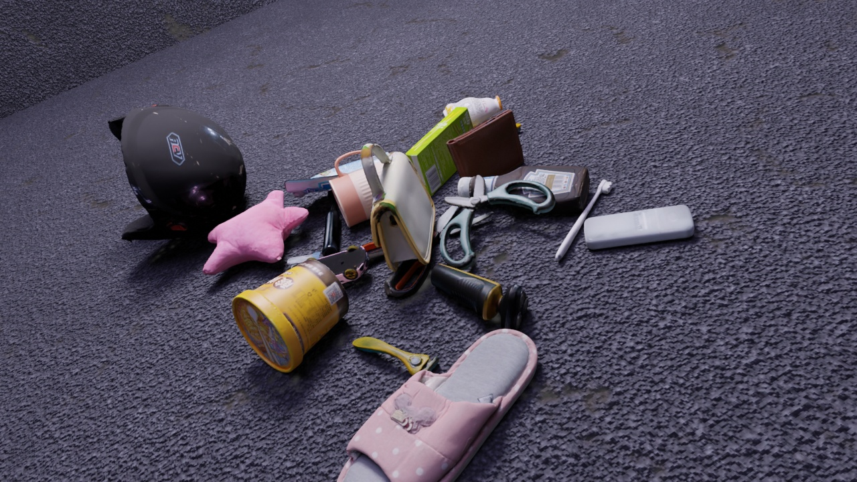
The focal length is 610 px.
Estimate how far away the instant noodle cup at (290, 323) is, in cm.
81.1
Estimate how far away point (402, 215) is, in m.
0.830
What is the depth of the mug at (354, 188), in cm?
102.0
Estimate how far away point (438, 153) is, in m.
1.042
